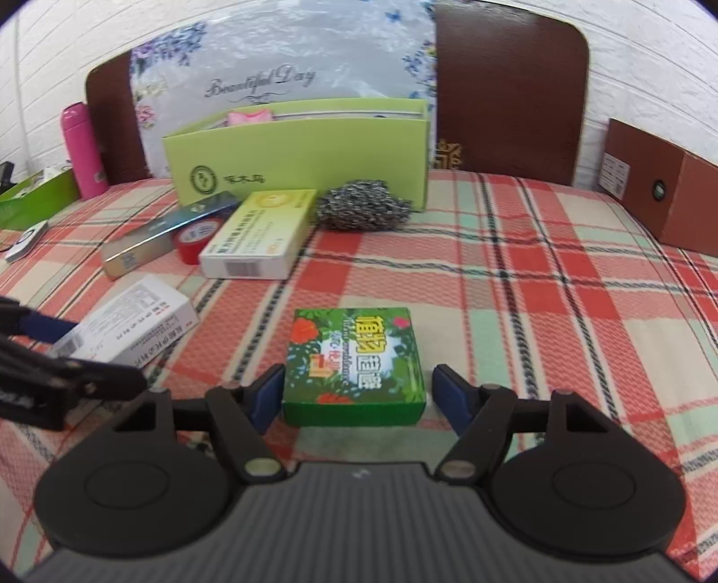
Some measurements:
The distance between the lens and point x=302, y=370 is 5 in.
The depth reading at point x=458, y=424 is 4 in.
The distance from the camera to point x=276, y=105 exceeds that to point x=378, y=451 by 11 in.
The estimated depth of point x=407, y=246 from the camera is 10 in.
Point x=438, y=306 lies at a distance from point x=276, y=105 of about 14 in.
